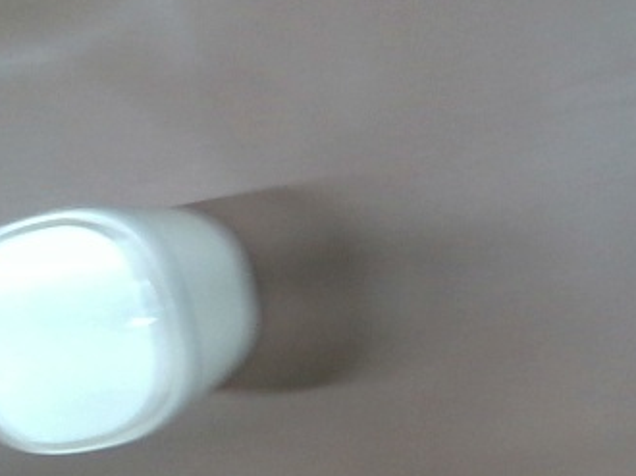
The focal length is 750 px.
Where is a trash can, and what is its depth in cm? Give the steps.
Position in the image: (95, 326)
Endpoints: (74, 209), (131, 439)
Span in the image = √((131 - 74)² + (439 - 209)²) = 237 px
Actual span ≈ 12.2 cm
Depth = focal length × actual span / span in the image = 750 × 12.2 / 237 = 38.6 cm
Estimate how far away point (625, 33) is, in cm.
45.1
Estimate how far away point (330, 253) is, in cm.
50.0
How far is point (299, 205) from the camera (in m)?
0.499
